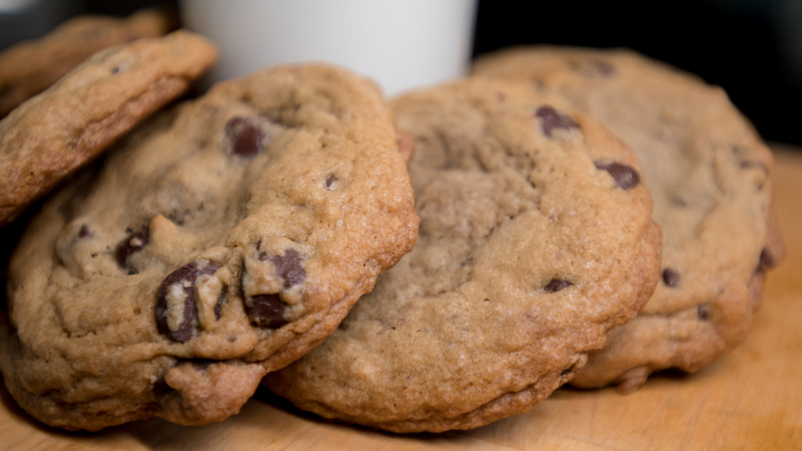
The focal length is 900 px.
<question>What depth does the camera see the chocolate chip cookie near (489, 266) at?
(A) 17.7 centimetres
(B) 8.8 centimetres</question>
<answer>A</answer>
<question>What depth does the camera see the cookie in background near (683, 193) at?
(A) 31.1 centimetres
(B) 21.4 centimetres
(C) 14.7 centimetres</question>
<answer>B</answer>
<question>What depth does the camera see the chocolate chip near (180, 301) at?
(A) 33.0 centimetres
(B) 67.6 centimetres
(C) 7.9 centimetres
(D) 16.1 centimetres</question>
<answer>D</answer>
